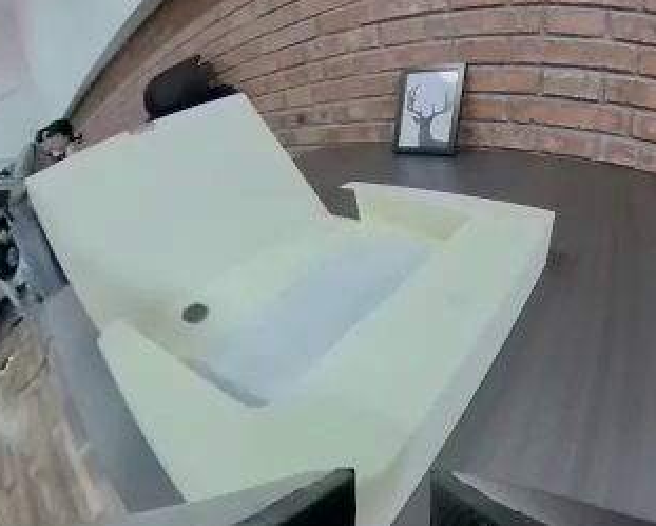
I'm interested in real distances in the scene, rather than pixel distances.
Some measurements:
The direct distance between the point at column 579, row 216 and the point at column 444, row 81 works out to 443 millimeters.
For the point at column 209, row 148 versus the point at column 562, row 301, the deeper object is the point at column 209, row 148.
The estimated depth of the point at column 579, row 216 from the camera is 322 millimeters.
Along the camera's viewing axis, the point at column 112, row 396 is 252 millimeters out.
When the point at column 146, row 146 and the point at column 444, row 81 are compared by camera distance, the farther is the point at column 444, row 81.
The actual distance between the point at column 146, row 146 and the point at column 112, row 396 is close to 277 millimeters.
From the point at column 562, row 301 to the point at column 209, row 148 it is 423 millimeters.
